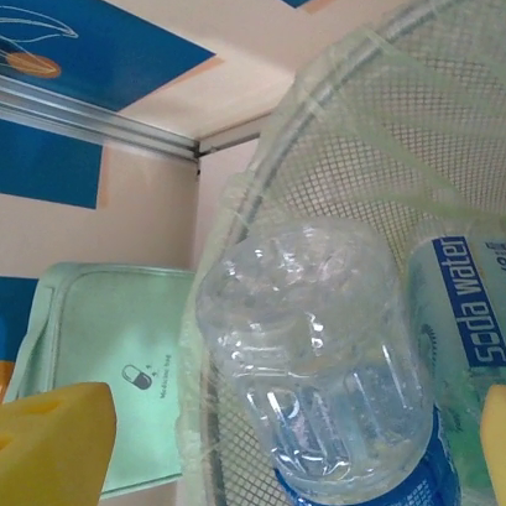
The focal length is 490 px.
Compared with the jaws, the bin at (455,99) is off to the right.
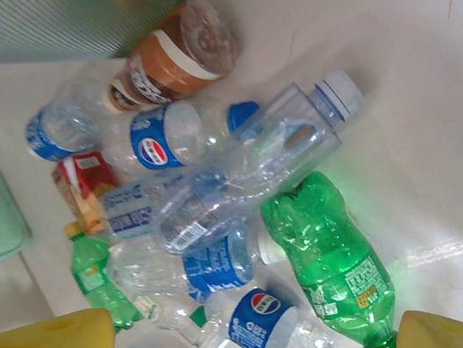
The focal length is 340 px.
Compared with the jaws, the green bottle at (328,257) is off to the right.
